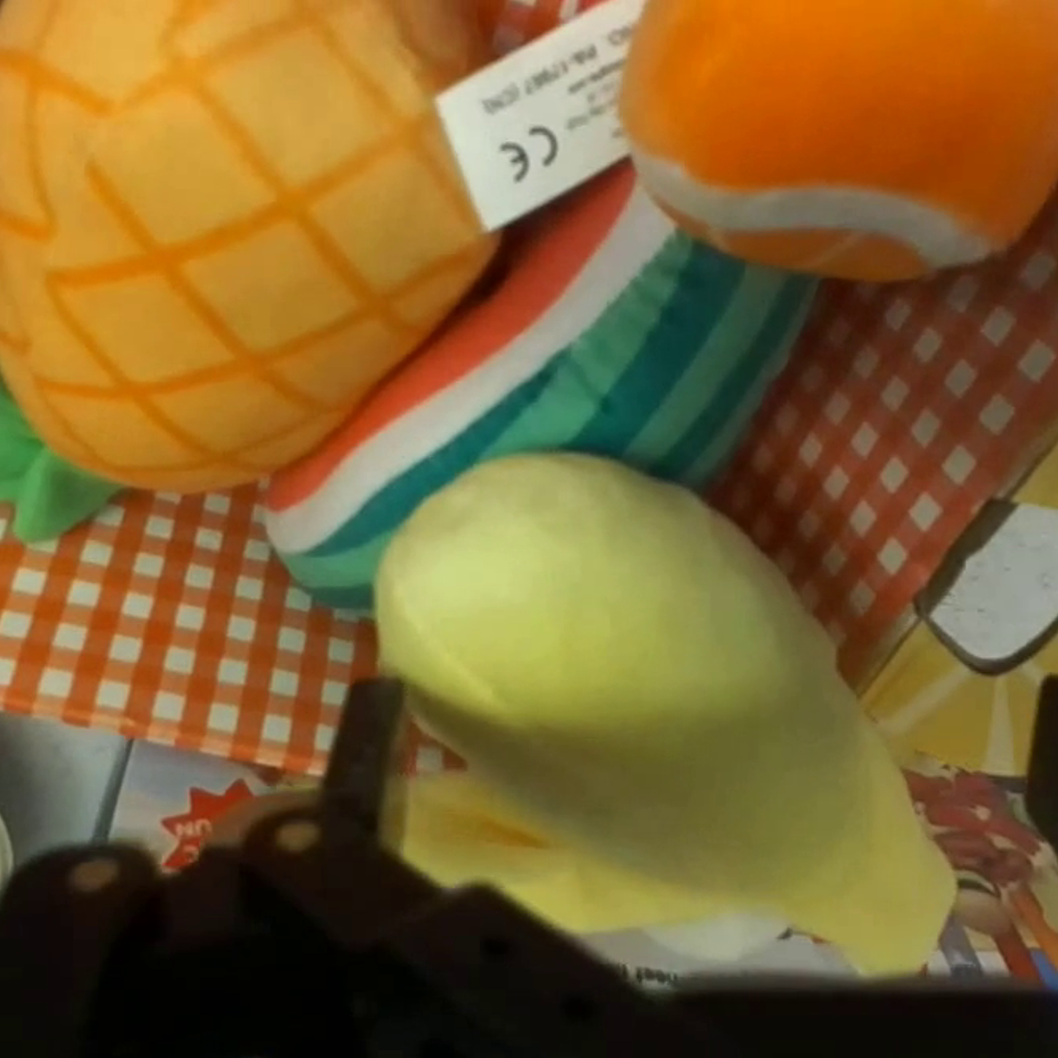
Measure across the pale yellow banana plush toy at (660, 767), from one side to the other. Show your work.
Actual span ≈ 6.8 cm
Edge pixels: (638, 925), (699, 499)
Apparent span = √((699 - 638)² + (925 - 499)²) = 430 px
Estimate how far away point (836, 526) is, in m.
0.223
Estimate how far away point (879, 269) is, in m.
0.134
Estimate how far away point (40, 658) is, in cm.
22.0
